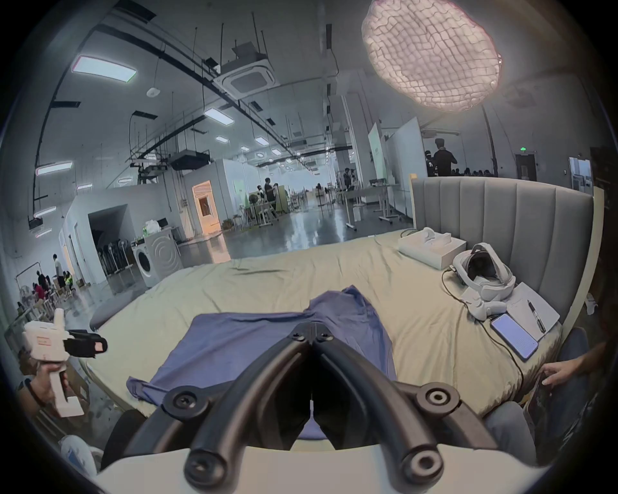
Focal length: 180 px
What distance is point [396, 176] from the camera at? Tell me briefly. 3.60 m, roughly.
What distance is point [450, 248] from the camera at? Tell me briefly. 0.63 m, roughly.
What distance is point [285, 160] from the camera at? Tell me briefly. 6.96 m, roughly.
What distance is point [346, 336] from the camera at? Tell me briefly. 0.43 m, roughly.
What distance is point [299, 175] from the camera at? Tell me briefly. 7.12 m, roughly.
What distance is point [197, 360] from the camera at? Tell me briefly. 0.39 m, roughly.
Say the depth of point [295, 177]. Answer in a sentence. It's roughly 7.15 m from the lens.
